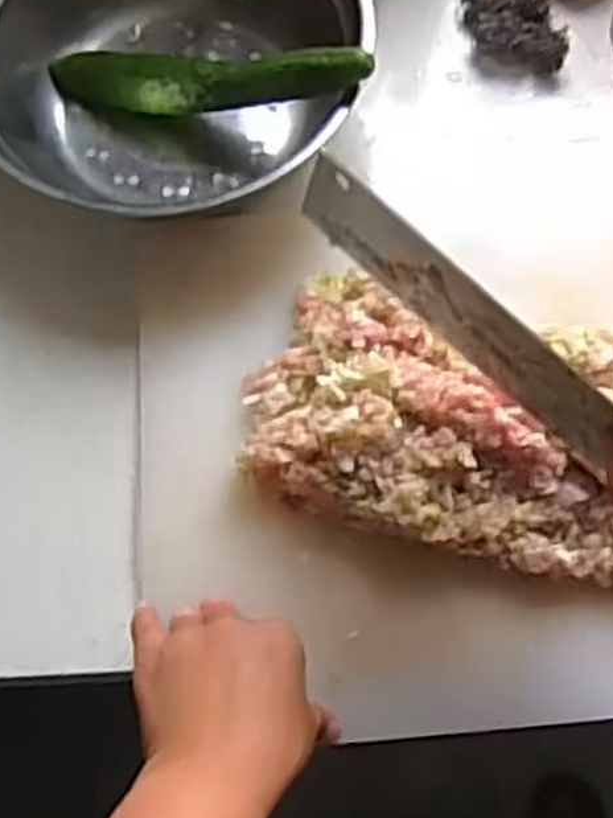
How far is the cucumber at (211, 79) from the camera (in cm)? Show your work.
Edge pixels: (52, 83), (369, 77)
Physical size ≈ 20.0 cm
Size in the image = √((369 - 52)² + (83 - 77)²) = 317 px
Focal length ≈ 980 px
Depth = focal length · physical size / size in the image = 980 · 20.0 / 317 = 61.8 cm
